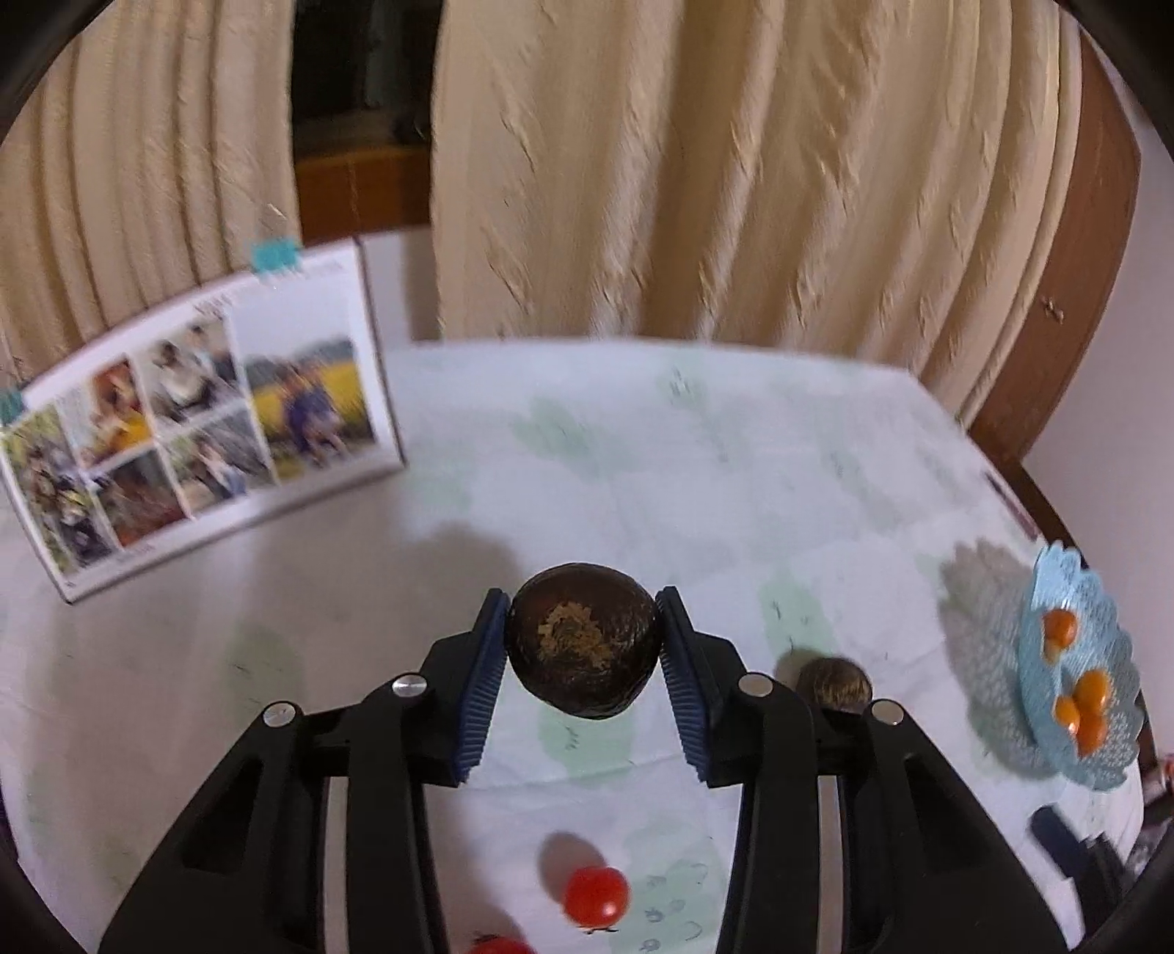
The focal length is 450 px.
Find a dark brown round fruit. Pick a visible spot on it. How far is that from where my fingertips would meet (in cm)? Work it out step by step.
Where the fingertips would meet: at (581, 602), depth ~ 13.1 cm
Dark brown round fruit: at (580, 650), depth ~ 10.3 cm
Forward = object depth - fingertip depth = 10.3 - 13.1 = -2.8 cm
Right of the fingertips ~ 0.0 cm
Down from the fingertips ~ 0.5 cm
Distance = sqrt(forward**2 + right**2 + down**2) = sqrt((-2.8)**2 + 0.0**2 + 0.5**2) = 2.8 cm
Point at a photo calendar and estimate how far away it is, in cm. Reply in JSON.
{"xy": [199, 419], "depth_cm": 18.3}
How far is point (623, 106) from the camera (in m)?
0.332
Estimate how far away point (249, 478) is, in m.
0.214
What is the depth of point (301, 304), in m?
0.195
